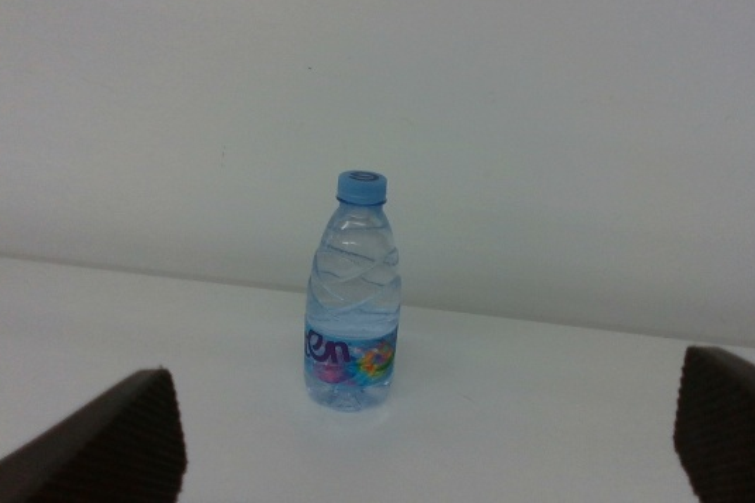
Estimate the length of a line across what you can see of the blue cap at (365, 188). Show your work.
Real span ≈ 2.9 cm
Endpoints: (339, 186), (385, 190)
Apparent span = √((385 - 339)² + (190 - 186)²) = 46 px
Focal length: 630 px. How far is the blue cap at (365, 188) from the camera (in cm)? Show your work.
Depth = focal length · real span / apparent span = 630 · 2.9 / 46 = 39.7 cm
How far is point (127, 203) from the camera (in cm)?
65.1
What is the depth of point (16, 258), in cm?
67.9
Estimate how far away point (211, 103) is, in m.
0.607
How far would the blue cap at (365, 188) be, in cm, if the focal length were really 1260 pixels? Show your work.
Depth = focal length · real span / apparent span = 1260 · 2.9 / 46 = 79.4 cm
